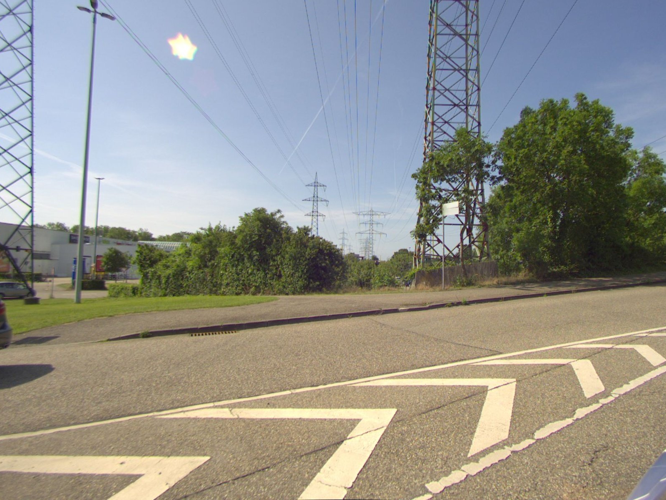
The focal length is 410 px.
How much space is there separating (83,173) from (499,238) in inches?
973

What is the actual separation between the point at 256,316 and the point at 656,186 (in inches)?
1081

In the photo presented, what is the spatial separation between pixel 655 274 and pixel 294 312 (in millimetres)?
17980

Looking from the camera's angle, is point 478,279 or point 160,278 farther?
point 160,278

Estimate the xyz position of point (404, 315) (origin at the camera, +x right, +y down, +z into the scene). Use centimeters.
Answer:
(178, 156, 1024)

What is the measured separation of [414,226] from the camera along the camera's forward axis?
17.5m

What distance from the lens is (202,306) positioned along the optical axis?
42.2ft

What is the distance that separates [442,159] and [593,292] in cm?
766

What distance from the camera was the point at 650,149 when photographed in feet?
86.8

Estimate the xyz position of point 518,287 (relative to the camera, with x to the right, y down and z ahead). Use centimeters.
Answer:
(684, 132, 1509)

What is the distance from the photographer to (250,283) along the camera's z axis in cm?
2287

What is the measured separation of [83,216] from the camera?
69.4 ft

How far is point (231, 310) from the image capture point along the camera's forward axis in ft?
37.7

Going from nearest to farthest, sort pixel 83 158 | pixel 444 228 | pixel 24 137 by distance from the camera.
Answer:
pixel 444 228 < pixel 83 158 < pixel 24 137

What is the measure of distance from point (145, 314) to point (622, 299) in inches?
544

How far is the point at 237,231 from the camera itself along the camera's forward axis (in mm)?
22758

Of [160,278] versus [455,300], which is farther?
[160,278]

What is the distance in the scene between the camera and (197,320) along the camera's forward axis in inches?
391

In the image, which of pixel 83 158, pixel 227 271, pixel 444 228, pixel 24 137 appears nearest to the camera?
pixel 444 228

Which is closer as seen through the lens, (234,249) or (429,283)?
(429,283)

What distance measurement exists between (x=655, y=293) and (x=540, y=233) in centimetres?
561

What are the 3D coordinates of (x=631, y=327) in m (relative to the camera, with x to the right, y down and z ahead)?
(5.76, 1.43, 7.81)

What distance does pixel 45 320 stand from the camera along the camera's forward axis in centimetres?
1110
